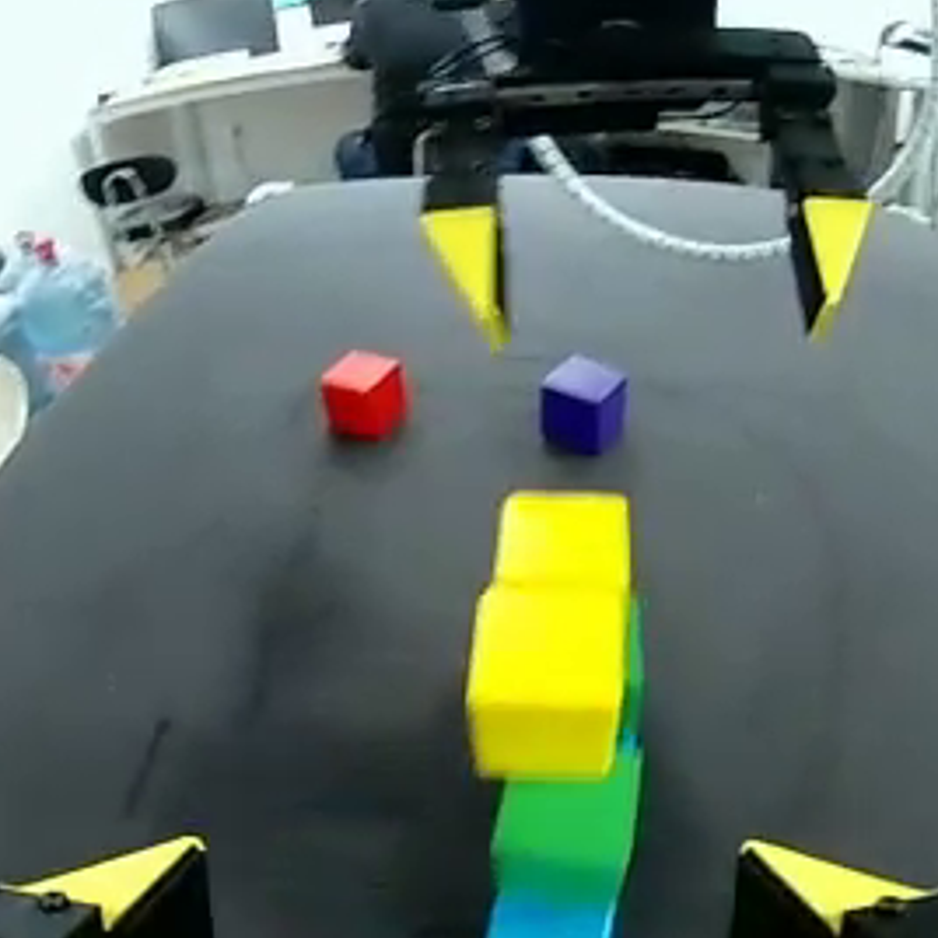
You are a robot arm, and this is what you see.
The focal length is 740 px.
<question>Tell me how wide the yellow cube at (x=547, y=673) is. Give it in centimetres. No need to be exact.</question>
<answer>3 cm</answer>
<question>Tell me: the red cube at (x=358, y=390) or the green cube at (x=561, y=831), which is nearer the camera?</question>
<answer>the green cube</answer>
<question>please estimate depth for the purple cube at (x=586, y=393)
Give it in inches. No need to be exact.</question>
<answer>12 in</answer>
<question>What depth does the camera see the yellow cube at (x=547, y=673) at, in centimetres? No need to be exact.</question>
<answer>15 cm</answer>
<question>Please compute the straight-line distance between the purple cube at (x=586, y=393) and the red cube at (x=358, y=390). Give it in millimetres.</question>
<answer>104 mm</answer>
